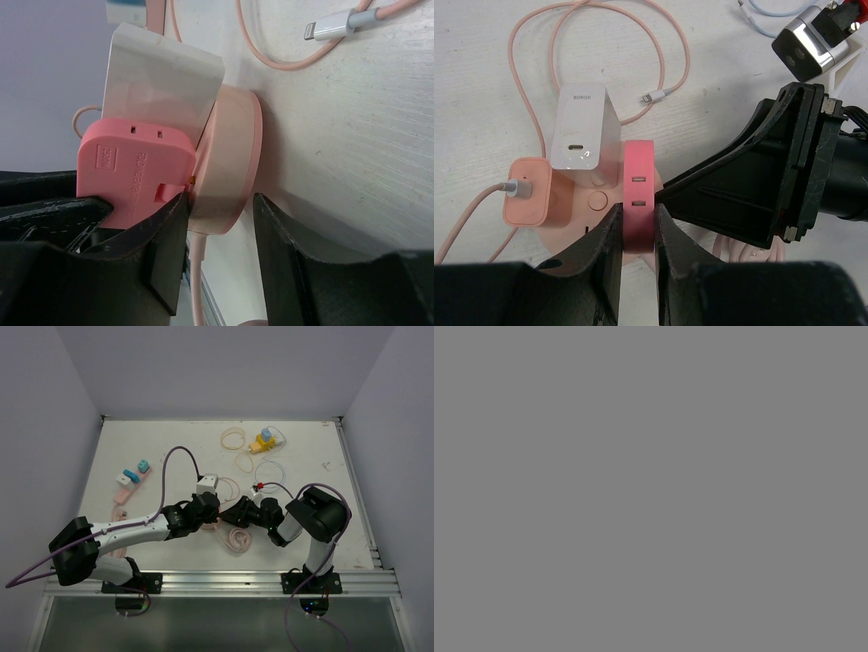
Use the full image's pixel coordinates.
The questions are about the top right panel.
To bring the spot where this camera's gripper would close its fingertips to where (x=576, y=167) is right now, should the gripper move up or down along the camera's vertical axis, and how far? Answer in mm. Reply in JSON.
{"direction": "up", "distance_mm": 23}

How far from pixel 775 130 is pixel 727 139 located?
0.343ft

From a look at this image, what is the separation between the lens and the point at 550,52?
0.235 metres

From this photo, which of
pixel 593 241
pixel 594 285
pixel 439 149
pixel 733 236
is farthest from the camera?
pixel 439 149

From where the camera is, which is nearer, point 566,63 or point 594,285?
point 594,285

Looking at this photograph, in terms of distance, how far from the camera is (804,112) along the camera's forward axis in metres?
0.149

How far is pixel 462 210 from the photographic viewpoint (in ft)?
0.700

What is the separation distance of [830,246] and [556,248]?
0.903 feet

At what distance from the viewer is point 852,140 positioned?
16.9cm

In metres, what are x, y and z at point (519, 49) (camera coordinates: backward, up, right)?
(-0.230, 0.102, -0.120)

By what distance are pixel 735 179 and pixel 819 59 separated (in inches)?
3.67

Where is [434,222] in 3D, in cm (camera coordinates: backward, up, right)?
(-20.9, -4.6, -17.7)

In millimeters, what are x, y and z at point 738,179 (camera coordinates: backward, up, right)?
(-169, -9, 53)

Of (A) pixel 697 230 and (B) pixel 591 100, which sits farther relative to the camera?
(A) pixel 697 230

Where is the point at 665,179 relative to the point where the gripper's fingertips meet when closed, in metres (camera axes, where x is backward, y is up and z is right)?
(-0.100, 0.011, 0.018)

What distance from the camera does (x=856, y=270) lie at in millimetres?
285

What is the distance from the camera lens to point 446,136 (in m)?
0.215

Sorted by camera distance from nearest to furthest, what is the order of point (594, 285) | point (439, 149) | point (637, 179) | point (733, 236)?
point (594, 285) → point (637, 179) → point (733, 236) → point (439, 149)

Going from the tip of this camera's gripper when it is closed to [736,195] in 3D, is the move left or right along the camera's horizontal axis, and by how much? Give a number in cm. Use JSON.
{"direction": "right", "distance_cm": 6.1}

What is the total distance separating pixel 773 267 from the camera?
0.034 m

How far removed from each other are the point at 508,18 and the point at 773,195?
10.20 inches

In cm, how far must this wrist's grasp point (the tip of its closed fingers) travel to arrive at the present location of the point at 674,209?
4.0

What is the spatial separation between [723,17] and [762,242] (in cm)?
23.0

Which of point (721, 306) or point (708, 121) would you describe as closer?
point (721, 306)

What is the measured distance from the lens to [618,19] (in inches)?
9.84

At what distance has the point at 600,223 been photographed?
0.373 feet

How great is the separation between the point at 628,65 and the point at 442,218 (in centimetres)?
20.4
